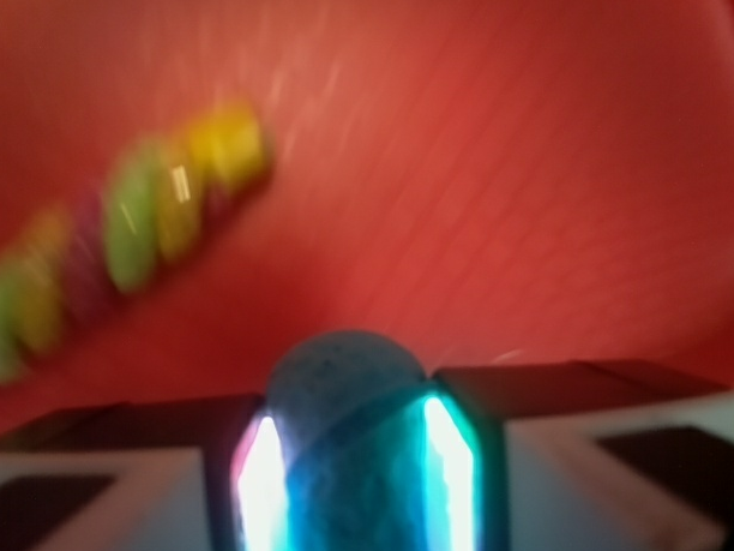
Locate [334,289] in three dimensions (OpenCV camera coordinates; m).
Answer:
(-0.008, 0.003, 0.092)

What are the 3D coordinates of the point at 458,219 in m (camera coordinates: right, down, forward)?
(0.022, -0.014, 0.098)

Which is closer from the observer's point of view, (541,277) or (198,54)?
(198,54)

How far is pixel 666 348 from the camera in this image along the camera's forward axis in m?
0.12

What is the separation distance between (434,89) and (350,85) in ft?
0.07

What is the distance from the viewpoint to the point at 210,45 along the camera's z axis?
8.0 cm

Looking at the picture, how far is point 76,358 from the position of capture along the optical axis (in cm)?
8.1

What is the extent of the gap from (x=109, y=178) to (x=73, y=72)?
0.075 feet

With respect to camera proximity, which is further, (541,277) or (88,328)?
(541,277)

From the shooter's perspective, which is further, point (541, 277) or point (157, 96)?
point (541, 277)

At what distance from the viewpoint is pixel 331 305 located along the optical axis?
93mm

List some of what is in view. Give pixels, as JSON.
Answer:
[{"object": "ball", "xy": [348, 459]}]

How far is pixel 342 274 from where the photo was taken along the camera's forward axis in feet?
0.30

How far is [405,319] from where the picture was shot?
0.320ft

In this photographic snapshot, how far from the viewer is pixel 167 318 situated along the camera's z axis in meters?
0.08

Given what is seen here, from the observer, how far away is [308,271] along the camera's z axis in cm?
9.1

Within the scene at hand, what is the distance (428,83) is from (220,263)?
63 mm

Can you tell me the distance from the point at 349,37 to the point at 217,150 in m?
0.04
